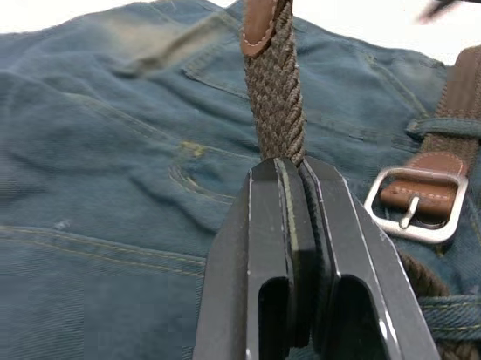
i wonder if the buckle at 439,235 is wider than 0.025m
yes
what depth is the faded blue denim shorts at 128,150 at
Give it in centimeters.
22.1cm
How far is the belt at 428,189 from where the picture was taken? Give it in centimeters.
17.7cm
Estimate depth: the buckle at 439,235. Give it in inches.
5.9in
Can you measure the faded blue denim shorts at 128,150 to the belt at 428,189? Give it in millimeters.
181mm
